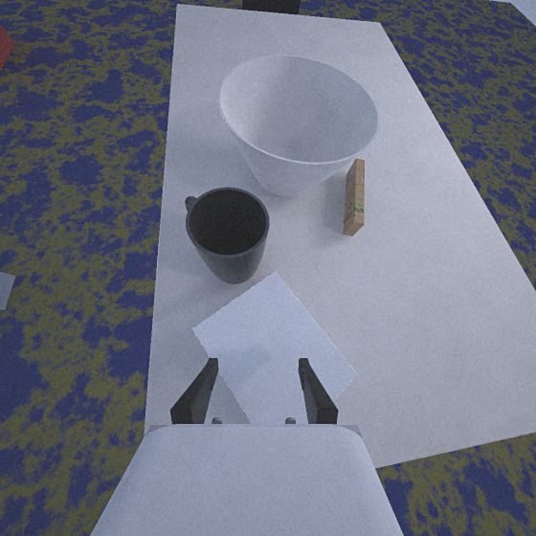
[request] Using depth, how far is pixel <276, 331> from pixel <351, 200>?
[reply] around 22.2 centimetres
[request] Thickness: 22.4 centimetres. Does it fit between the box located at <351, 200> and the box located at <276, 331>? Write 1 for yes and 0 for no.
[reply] 0
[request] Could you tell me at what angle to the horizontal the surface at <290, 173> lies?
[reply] around 67°
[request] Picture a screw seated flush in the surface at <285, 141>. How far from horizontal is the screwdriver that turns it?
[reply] around 26°
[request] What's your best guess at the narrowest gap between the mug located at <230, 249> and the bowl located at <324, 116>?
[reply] around 4.6 centimetres
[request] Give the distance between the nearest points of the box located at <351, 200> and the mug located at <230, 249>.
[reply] around 12.9 centimetres
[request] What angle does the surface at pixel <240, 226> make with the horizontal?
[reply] around 86°
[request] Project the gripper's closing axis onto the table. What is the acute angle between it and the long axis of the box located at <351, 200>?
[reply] around 80°
